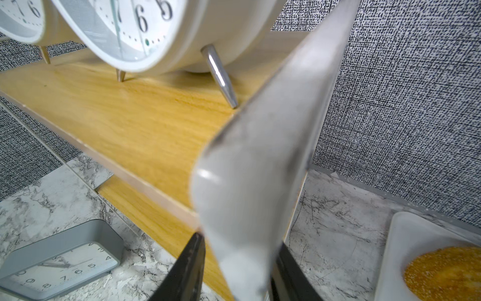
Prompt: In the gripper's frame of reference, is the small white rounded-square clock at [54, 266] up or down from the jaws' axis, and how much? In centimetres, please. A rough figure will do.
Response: It's 21 centimetres down.

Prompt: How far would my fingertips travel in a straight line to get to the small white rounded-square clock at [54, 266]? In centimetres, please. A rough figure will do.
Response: 38 centimetres, roughly.

